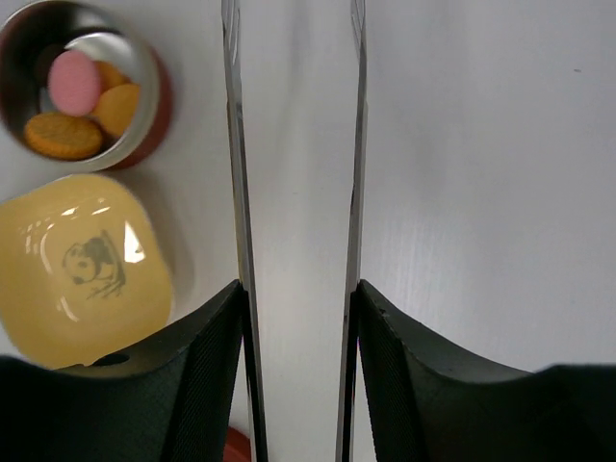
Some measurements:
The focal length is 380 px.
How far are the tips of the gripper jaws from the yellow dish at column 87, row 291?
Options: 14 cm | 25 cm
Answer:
25 cm
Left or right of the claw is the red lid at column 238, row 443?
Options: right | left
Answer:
left
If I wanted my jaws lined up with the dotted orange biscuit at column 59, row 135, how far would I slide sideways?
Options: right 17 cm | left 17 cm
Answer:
left 17 cm
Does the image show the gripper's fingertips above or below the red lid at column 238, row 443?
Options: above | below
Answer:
above
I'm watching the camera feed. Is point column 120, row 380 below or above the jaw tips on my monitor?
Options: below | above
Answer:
below
